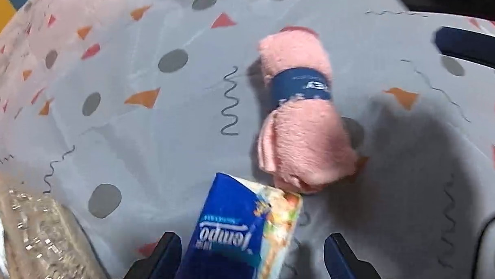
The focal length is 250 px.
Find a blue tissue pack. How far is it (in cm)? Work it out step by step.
Position in the image: (241, 238)
Edges: (195, 227), (283, 261)
Span in the image = √((283 - 195)² + (261 - 227)²) = 94 px
Physical span ≈ 5.1 cm
Depth = focal length × physical span / span in the image = 250 × 5.1 / 94 = 13.6 cm
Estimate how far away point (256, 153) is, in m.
0.174
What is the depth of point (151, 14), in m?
0.250
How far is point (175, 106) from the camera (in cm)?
19.8
